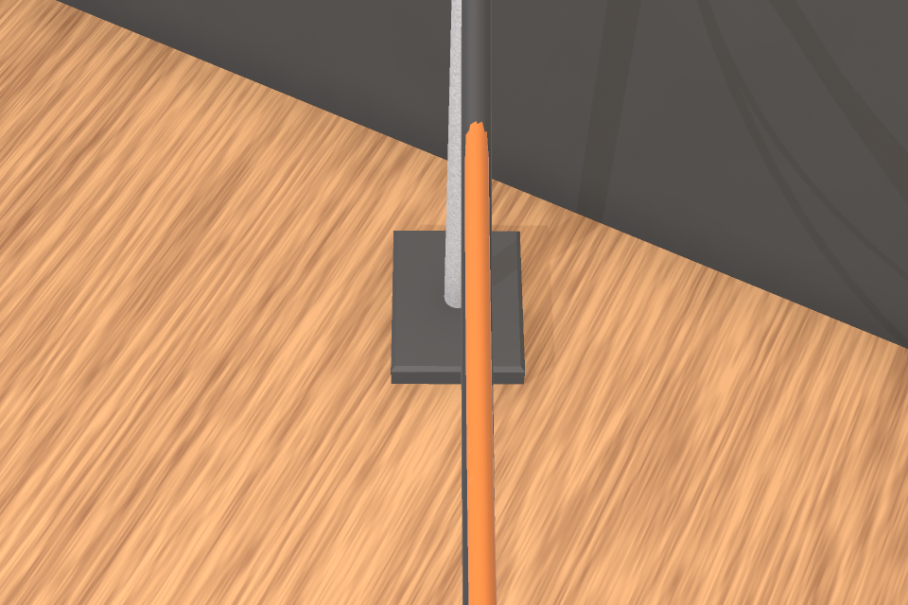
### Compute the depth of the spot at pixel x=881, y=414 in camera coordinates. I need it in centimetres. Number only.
68.3

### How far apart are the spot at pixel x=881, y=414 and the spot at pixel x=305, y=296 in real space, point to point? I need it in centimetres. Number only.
27.5

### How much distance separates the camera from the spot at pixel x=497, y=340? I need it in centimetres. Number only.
68.3

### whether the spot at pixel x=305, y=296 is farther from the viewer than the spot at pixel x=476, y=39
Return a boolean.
True

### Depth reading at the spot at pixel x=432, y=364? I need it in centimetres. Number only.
67.5

